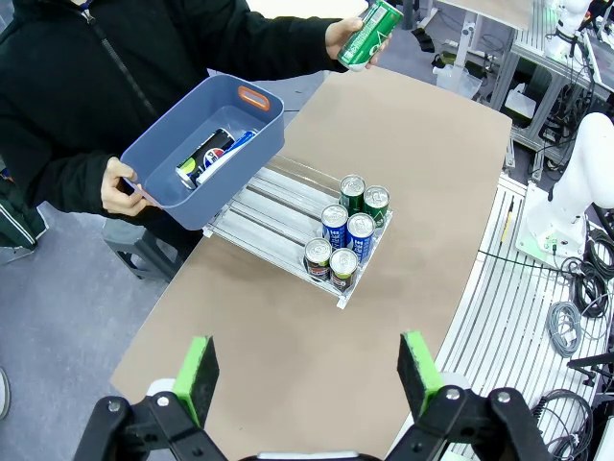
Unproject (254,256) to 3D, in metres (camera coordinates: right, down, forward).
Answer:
(-0.122, 0.055, 0.778)

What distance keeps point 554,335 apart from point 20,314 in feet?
9.04

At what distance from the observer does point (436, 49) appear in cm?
247.1

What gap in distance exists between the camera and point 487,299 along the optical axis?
81.2cm

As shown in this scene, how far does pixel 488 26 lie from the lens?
260.2 centimetres

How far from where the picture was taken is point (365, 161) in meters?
0.87

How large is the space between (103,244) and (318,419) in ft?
5.99

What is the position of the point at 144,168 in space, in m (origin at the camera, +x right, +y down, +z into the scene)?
(-0.318, -0.125, 0.611)

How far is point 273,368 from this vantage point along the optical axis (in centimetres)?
66.3

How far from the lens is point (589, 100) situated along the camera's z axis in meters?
1.56

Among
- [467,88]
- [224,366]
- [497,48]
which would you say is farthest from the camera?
[497,48]

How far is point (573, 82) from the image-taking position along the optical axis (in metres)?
1.28

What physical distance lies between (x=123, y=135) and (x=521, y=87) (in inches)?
87.73

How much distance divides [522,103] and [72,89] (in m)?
2.27

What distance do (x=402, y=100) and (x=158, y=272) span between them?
1350 millimetres

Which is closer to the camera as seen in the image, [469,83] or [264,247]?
[264,247]

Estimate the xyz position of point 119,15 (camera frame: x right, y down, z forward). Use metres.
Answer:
(-0.364, -0.417, 0.498)

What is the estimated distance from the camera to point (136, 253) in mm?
1424

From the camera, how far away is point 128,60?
1.810 feet

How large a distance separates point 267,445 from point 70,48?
0.84 m

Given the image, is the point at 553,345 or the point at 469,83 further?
the point at 469,83

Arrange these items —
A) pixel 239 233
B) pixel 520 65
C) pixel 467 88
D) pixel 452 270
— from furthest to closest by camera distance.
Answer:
1. pixel 467 88
2. pixel 520 65
3. pixel 239 233
4. pixel 452 270

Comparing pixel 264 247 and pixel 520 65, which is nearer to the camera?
pixel 264 247
